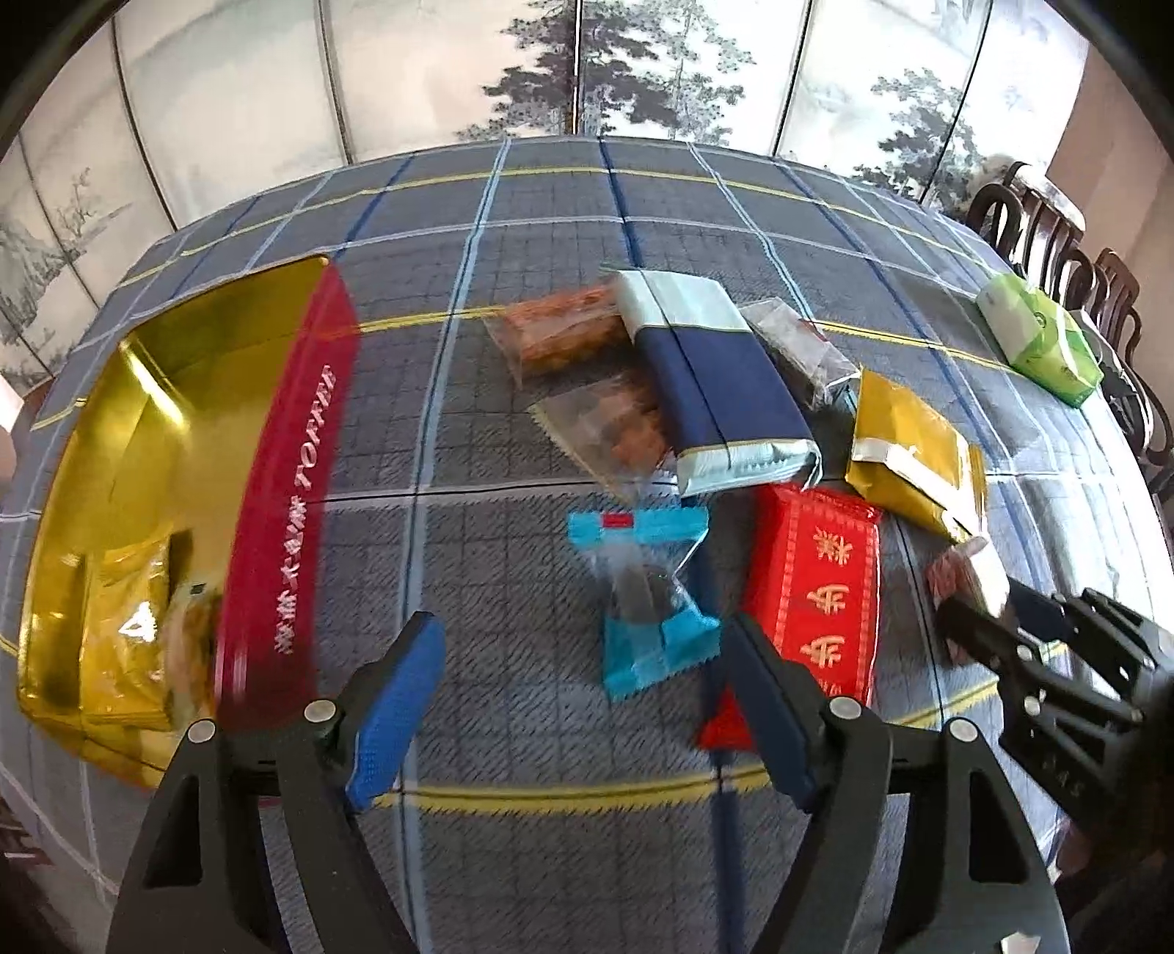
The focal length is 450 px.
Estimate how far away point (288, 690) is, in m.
0.111
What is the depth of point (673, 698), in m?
0.132
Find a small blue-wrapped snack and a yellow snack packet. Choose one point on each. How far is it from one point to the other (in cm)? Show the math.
Small blue-wrapped snack: at (658, 634), depth ≈ 12.7 cm
Yellow snack packet: at (910, 465), depth ≈ 15.9 cm
Offset in the image plane ≈ 13.1 cm
Depth offset = 15.9 - 12.7 = 3.2 cm
Distance = sqrt(offset in the image plane^2 + depth offset^2) = sqrt(13.1^2 + 3.2^2) = 13.5 cm
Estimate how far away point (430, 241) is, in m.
0.255
